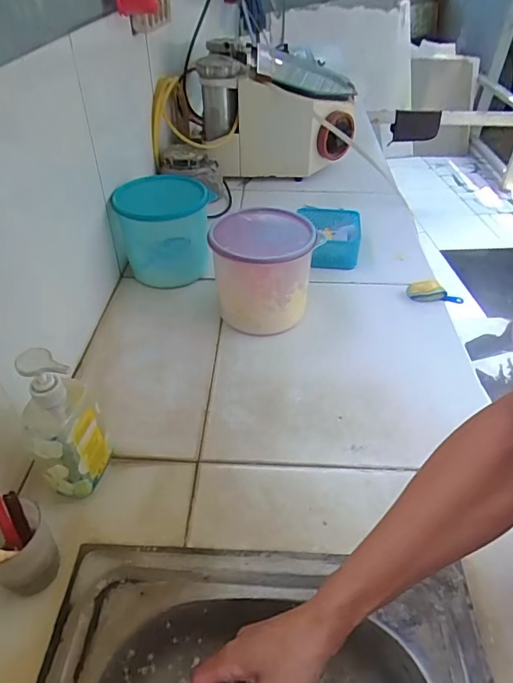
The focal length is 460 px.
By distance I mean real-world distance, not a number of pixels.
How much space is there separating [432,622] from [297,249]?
47.7 centimetres

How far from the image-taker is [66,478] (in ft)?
1.683

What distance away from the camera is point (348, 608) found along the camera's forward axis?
1.229ft

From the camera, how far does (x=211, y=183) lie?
1078mm

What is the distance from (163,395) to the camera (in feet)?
2.191

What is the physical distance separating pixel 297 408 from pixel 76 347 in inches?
33.10

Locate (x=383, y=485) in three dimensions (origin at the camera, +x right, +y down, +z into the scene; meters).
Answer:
(0.152, 0.172, 0.552)

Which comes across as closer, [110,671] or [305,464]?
[110,671]

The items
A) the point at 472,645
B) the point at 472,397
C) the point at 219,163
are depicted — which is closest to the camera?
the point at 472,645

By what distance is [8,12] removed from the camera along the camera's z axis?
0.480m

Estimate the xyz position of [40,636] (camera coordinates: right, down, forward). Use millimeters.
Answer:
(-209, 285, 450)

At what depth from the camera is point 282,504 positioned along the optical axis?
1.766 feet

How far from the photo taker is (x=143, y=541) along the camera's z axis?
513 millimetres

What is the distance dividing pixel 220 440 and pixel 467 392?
1.147 ft

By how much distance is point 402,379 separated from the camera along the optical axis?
2.244 feet

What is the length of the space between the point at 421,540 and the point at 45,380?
14.80 inches

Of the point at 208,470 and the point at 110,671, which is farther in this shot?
the point at 208,470

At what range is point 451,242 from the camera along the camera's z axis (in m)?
2.597

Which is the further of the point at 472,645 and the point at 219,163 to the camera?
the point at 219,163

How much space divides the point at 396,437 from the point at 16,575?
1.488 feet

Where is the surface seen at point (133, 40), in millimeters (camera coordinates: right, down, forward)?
(-239, -584, 875)

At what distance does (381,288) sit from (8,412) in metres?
0.634

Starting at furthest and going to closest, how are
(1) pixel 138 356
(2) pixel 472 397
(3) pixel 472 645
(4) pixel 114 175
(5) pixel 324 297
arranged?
(4) pixel 114 175
(5) pixel 324 297
(1) pixel 138 356
(2) pixel 472 397
(3) pixel 472 645
